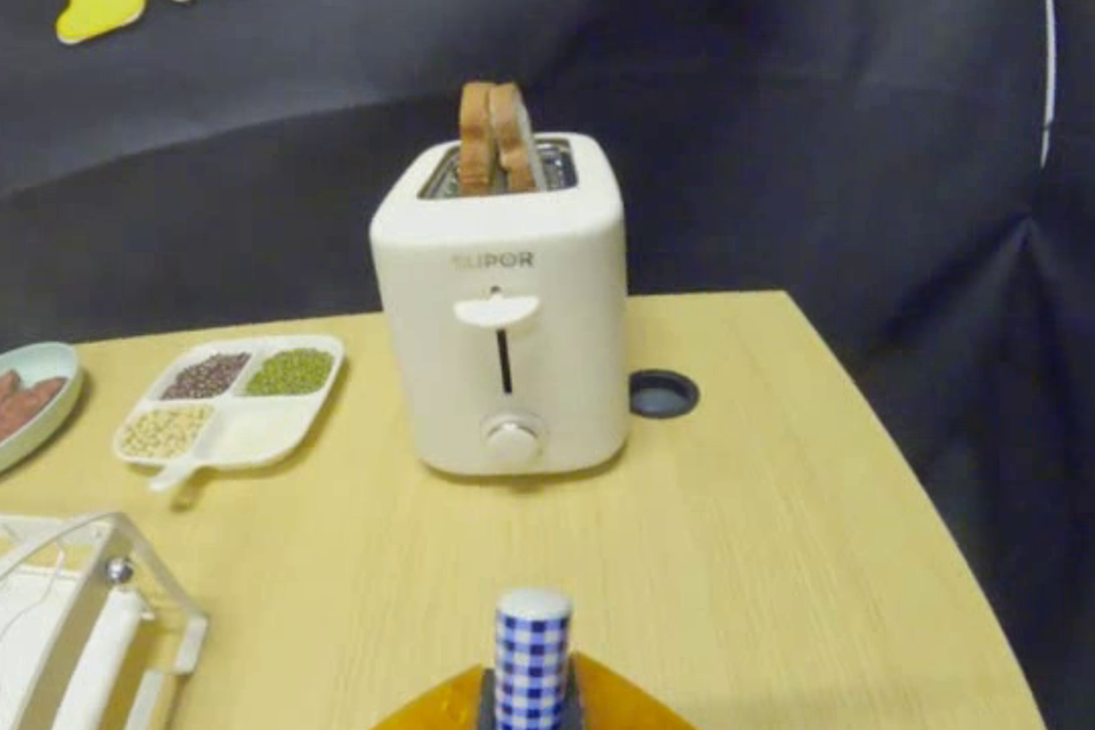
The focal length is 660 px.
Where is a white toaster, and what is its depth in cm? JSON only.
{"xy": [498, 263], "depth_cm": 27.0}
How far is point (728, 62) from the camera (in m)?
0.477
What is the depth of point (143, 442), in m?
0.395
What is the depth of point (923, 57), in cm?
44.8
